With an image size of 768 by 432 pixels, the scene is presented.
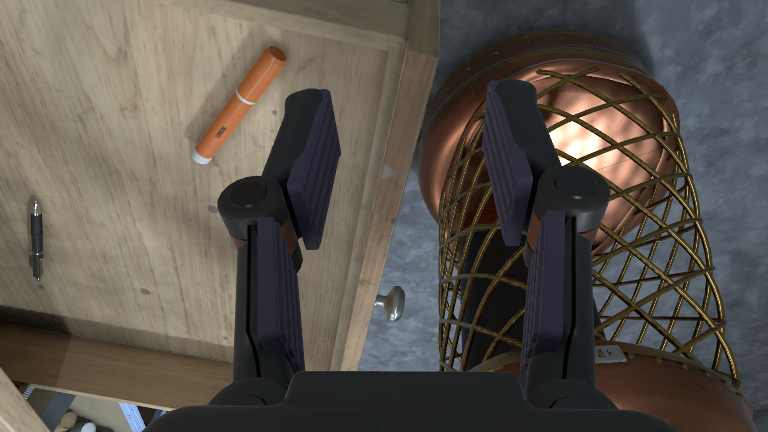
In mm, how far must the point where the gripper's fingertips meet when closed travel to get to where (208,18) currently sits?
247

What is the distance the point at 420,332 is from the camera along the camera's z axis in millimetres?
1756

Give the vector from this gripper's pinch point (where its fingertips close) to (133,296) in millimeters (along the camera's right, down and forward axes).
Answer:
(-306, 117, 409)

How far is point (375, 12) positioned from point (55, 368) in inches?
23.96

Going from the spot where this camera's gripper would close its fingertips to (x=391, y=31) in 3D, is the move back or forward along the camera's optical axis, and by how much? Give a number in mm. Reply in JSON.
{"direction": "forward", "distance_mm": 104}

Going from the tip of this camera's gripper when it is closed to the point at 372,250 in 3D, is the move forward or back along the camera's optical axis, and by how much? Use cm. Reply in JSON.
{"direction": "forward", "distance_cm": 17.3}

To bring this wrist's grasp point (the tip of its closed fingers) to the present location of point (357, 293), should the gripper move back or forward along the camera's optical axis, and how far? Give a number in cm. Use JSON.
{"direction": "forward", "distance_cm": 20.6}

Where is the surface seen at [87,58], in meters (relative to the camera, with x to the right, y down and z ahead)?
(-0.222, -0.118, 0.342)

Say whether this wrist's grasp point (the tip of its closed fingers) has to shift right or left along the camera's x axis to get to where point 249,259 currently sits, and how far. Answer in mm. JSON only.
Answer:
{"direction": "left", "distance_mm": 35}

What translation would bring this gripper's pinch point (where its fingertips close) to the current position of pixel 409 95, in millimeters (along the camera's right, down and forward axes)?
(5, -40, 95)

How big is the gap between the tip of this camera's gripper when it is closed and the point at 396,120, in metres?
0.110

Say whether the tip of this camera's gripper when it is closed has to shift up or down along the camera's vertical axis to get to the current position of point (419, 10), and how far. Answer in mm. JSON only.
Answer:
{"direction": "up", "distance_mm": 95}

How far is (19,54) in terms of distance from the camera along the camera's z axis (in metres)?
0.345

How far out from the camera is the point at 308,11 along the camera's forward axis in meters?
0.239

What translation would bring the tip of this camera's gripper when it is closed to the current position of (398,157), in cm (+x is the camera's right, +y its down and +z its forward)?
(0.1, -1.2, 12.1)

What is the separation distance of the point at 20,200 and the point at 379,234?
0.390 m

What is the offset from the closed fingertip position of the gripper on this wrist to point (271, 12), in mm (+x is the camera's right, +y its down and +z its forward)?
(-65, -83, 99)

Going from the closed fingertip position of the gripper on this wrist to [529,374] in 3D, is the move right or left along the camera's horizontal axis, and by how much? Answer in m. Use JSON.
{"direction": "right", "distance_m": 0.018}

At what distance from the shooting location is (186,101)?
0.358 meters

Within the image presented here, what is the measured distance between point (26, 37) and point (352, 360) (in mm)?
356
